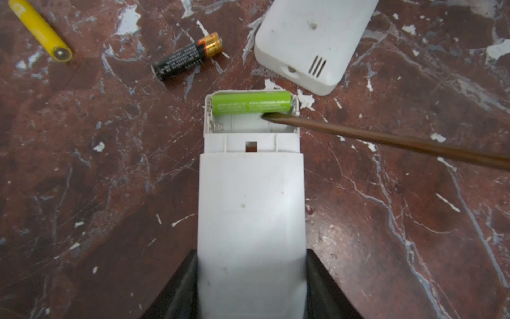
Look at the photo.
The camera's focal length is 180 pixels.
Looking from the camera, where would a wedge on the remote control stop it from drifting sideways into the yellow battery at pixel (41, 32), left or right? -> left
With pixel columns counted from the left edge, is the yellow battery at pixel (41, 32)'s column minus the centre column positive or negative? -> negative
